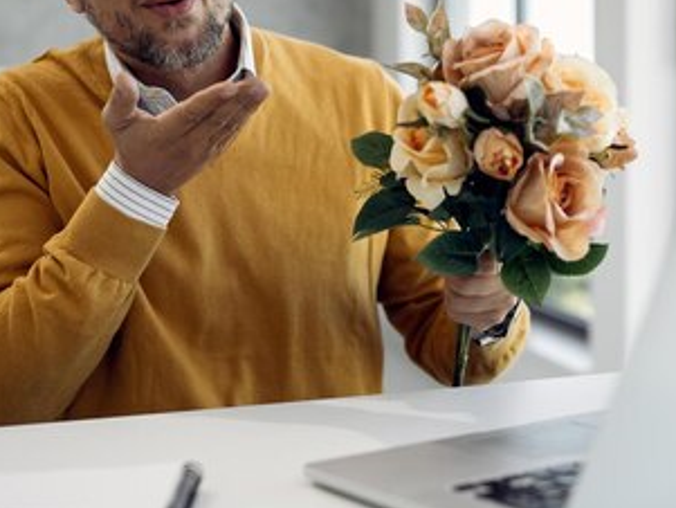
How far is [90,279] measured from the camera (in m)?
1.11

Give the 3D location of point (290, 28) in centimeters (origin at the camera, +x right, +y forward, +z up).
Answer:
(-23, 561, 113)

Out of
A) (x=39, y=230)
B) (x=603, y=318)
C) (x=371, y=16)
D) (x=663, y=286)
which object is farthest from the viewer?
(x=371, y=16)

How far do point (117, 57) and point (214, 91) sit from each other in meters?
0.45

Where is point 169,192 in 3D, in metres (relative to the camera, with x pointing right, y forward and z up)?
(-0.16, 1.11, 0.06)

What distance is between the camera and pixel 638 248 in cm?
283

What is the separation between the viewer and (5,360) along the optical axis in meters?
1.17

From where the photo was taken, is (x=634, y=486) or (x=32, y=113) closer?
(x=634, y=486)

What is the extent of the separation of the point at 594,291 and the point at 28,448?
2.30 meters

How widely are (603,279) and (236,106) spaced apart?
6.78 ft

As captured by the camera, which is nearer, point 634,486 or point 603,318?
point 634,486

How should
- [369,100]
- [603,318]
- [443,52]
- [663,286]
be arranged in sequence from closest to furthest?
[663,286], [443,52], [369,100], [603,318]

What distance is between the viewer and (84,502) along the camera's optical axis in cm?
69

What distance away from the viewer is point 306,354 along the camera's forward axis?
1.40m

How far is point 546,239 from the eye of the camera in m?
0.88

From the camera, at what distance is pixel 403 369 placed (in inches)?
83.3

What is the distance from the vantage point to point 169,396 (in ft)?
4.39

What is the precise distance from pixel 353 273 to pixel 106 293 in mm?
402

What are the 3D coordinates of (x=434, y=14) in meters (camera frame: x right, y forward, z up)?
(0.09, 0.98, 0.21)

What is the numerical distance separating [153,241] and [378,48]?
4.58 meters

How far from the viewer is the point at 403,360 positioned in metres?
2.00

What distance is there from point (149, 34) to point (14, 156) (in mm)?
226
